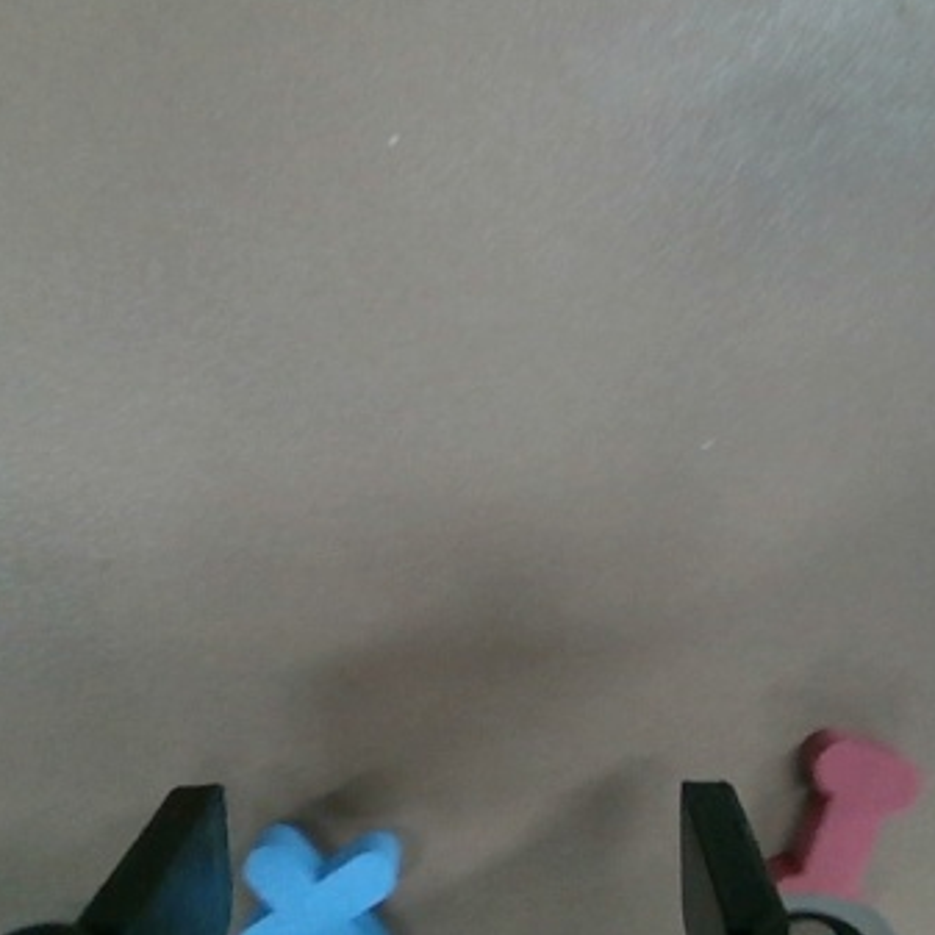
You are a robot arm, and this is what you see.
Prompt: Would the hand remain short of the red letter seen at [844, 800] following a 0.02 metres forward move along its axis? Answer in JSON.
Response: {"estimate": false}

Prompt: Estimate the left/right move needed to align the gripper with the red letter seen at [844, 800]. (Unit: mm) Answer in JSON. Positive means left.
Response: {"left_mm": -63}

